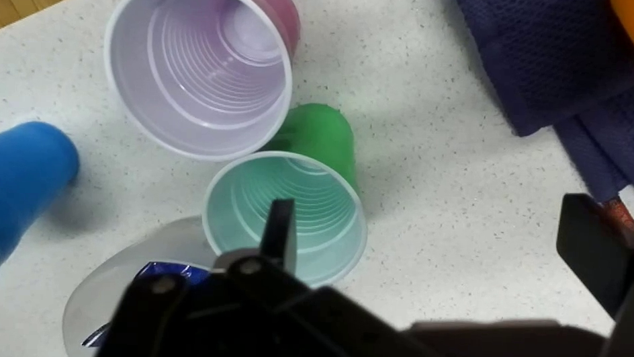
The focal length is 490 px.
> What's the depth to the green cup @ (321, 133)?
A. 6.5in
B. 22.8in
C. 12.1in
C
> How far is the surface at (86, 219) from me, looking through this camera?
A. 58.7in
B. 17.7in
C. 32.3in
B
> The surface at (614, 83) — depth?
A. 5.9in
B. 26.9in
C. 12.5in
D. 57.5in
C
